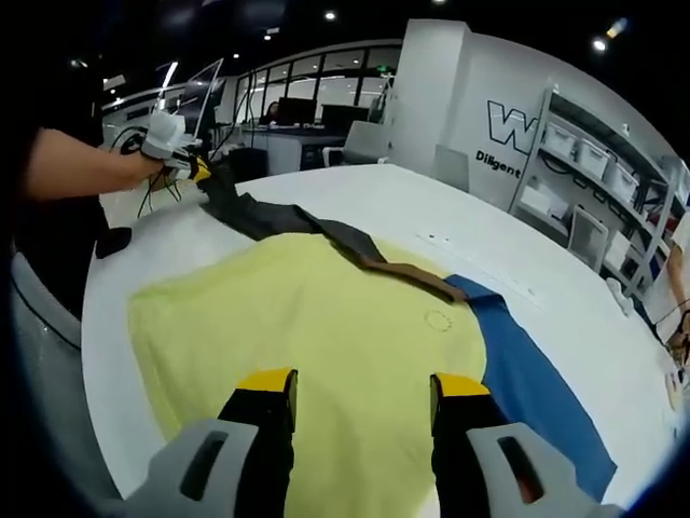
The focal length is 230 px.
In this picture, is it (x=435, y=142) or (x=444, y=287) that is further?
(x=435, y=142)

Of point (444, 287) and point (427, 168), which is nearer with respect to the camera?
point (444, 287)

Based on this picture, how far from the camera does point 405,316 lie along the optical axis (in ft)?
0.80

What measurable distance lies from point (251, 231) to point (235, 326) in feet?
0.61

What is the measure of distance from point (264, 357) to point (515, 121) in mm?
2721

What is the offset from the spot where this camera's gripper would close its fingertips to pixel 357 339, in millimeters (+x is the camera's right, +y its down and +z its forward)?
(-12, 10, 82)

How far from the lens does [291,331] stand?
204 mm

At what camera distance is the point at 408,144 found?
2.15 metres

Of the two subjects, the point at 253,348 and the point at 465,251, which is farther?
the point at 465,251

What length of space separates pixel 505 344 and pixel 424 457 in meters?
0.17

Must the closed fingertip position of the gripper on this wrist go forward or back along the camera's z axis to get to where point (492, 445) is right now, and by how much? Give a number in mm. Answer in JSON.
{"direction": "back", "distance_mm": 79}

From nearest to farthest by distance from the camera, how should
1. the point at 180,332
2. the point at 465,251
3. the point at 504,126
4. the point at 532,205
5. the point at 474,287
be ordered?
the point at 180,332
the point at 474,287
the point at 465,251
the point at 532,205
the point at 504,126

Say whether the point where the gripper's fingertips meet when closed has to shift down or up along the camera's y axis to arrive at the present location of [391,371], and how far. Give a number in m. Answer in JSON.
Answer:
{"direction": "down", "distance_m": 0.034}

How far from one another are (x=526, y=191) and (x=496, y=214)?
46.83 inches

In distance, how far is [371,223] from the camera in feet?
1.39

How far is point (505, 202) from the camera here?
2.00m

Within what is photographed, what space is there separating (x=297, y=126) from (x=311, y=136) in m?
0.81

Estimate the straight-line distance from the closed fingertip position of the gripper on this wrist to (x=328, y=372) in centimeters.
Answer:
6.8

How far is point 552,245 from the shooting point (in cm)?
62.3

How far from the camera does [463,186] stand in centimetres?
176.1

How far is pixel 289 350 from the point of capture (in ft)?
0.61

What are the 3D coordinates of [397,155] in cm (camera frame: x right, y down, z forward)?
(43.1, -126.2, 227.0)

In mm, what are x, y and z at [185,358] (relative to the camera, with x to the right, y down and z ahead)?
(-154, 79, 149)

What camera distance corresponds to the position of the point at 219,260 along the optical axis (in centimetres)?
26.6

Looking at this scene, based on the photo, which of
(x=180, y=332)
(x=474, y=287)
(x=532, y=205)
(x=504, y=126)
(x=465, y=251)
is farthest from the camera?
(x=504, y=126)

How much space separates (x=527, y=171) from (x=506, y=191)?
0.68 meters

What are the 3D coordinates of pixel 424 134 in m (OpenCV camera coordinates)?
(0.688, -1.417, 2.004)
